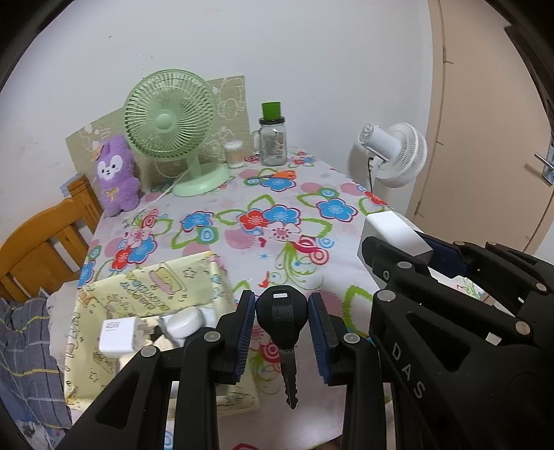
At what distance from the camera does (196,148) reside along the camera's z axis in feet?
1.380

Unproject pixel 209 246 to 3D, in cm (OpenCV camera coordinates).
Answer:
(-12.2, 0.9, 35.8)

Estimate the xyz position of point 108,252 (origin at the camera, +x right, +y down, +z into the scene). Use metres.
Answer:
(-0.385, 0.023, 0.365)

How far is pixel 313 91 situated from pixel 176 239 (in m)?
0.657

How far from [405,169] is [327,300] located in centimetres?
64.0

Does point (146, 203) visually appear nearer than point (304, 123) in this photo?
Yes

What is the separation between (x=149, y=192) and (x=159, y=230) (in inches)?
9.09

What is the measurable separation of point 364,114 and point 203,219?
2.582ft

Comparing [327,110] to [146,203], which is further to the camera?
[327,110]

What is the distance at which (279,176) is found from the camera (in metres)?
0.535

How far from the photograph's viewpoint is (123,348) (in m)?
0.160

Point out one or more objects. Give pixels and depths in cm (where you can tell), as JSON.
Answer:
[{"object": "yellow box", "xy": [86, 369]}, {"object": "key", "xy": [280, 322], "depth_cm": 11.3}, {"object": "flowered worktop", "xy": [242, 249], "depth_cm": 34.8}]

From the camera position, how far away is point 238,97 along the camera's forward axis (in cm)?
53.6

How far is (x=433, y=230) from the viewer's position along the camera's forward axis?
112.7 centimetres

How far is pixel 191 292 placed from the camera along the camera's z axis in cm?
23.1

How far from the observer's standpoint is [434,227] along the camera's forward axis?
111.7cm

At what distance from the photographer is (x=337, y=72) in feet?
1.906

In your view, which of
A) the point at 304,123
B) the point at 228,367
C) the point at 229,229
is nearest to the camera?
the point at 228,367
